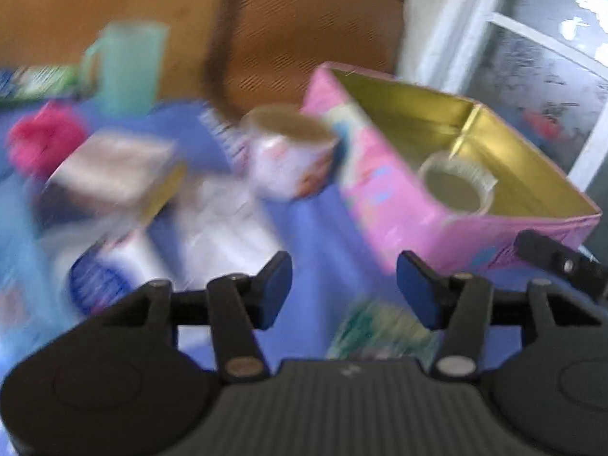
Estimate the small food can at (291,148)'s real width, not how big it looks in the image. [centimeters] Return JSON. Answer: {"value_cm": 7.7}
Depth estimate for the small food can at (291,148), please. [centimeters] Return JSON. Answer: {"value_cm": 28.7}
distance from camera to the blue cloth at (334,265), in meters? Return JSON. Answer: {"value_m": 0.255}
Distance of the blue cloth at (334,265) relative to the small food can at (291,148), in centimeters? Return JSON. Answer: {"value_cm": 10.0}
